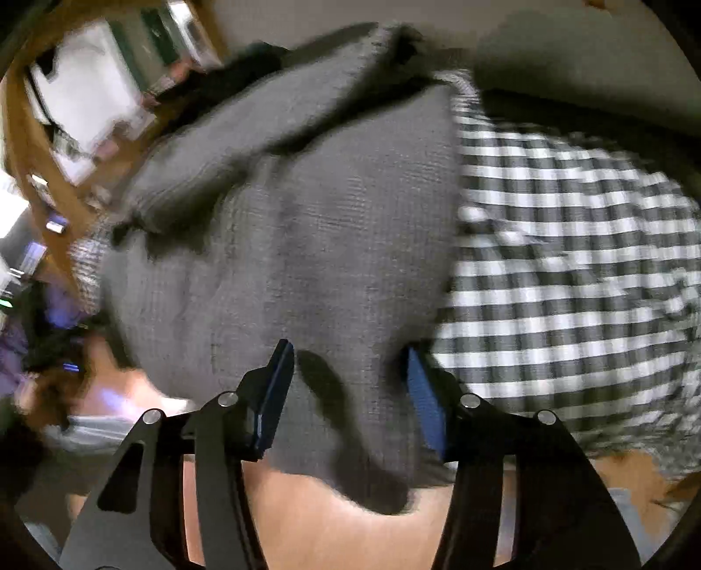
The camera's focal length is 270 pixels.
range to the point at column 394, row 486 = 11.1 cm
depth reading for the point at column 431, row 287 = 12.0 cm
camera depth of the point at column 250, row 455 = 6.4 cm
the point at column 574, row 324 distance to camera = 8.9 cm
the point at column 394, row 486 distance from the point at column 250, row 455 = 9.2 cm
